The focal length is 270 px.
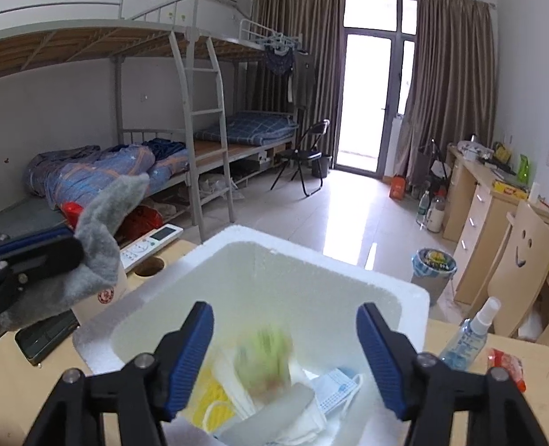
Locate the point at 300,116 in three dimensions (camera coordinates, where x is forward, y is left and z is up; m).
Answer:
(3.439, -0.343, 1.427)

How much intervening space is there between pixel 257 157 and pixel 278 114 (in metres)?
0.860

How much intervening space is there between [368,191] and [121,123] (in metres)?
2.760

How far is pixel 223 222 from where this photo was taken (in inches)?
85.45

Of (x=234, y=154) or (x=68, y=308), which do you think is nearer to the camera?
(x=68, y=308)

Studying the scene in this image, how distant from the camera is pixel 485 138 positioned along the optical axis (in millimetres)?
2420

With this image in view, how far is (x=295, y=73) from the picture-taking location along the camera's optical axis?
2.909m

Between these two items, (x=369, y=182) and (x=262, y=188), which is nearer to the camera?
(x=262, y=188)

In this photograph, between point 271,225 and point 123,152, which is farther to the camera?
point 271,225

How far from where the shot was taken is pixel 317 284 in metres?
0.208

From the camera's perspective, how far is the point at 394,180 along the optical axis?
2.890 m

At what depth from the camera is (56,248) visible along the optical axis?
4.06 inches

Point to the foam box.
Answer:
(324, 262)

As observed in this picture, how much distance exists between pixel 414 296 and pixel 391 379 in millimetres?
120

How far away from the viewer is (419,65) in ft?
8.307

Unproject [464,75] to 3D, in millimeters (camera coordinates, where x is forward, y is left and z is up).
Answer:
(2293, -2230, 1801)

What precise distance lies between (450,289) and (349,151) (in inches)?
100.35

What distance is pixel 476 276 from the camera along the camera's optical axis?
1.259 meters

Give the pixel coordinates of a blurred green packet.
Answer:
(268, 355)
